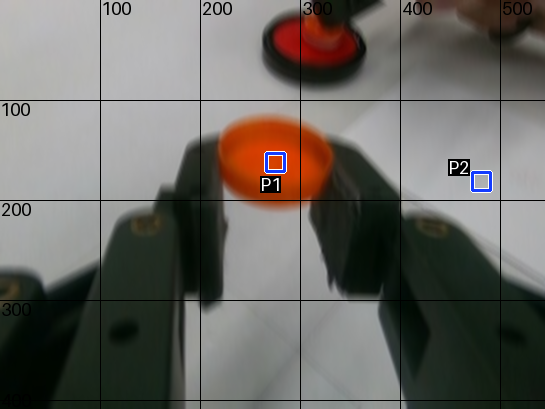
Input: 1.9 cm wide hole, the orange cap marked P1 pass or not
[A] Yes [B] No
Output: [B] No
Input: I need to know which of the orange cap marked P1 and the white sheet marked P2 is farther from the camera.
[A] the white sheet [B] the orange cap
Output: [A] the white sheet
